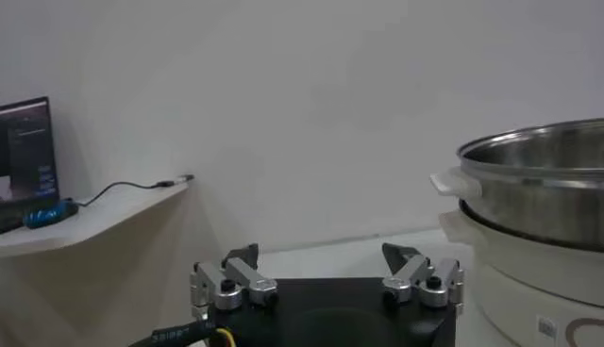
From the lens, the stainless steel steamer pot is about 10.7 inches away.
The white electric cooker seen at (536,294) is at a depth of 12.1 inches.
